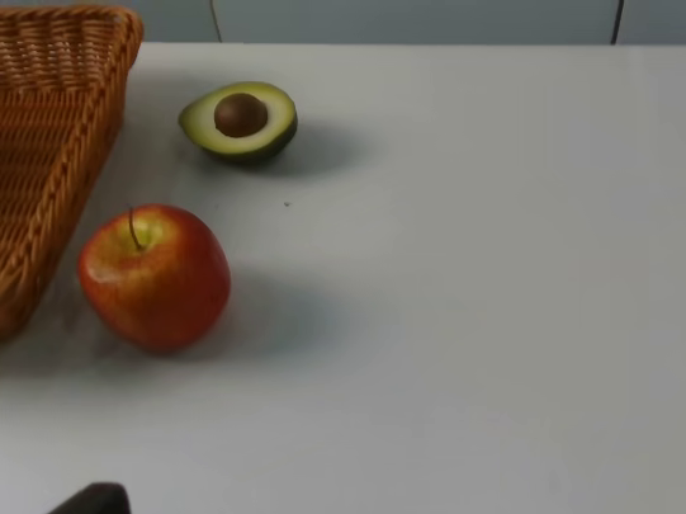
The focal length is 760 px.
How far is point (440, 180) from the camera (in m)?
0.546
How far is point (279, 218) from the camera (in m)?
0.528
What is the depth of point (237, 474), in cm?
41.3
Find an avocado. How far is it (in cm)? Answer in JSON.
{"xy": [239, 121], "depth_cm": 53.4}
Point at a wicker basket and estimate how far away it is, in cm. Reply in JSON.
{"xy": [51, 141], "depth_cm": 56.6}
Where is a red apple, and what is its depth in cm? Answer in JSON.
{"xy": [156, 278], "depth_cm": 41.3}
